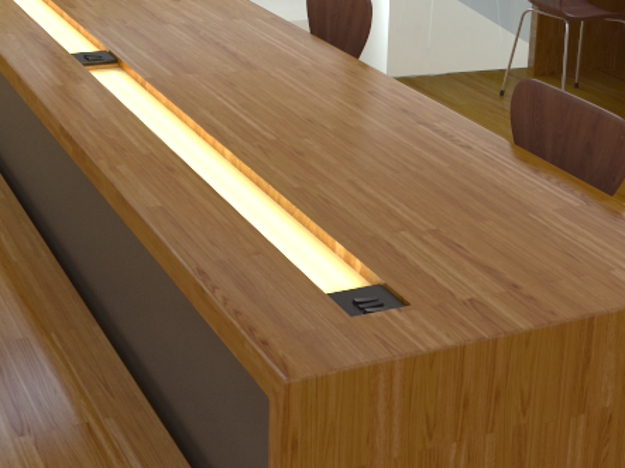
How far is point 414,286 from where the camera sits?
1762mm

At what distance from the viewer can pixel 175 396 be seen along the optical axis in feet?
6.54

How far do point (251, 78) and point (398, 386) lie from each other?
4.31ft

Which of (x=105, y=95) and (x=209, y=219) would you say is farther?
(x=105, y=95)

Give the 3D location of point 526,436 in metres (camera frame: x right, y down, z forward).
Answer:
(0.29, 0.28, 1.71)

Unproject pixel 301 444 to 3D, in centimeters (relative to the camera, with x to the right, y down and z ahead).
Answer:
(-1, 26, 156)

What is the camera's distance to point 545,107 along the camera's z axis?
2.43m

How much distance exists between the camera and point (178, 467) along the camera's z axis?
6.28ft

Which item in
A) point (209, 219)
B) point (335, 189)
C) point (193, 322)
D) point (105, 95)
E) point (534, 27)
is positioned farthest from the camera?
point (534, 27)

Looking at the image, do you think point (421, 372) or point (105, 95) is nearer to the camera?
point (421, 372)

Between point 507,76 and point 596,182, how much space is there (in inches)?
102

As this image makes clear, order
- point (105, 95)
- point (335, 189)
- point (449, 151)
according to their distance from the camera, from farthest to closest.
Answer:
point (105, 95) > point (449, 151) > point (335, 189)

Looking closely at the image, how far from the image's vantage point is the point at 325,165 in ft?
7.32

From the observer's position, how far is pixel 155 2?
347 centimetres

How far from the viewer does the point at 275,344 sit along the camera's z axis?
1597 millimetres

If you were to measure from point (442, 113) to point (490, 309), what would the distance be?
36.1 inches

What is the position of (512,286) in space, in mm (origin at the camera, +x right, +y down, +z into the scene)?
(283, 75, 1765)

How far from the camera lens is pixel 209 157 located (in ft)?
7.64

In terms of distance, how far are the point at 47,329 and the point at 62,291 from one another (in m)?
0.16

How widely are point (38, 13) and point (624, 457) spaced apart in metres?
2.18

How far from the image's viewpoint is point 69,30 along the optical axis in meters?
3.23

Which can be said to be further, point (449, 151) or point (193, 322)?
point (449, 151)

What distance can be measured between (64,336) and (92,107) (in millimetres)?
488
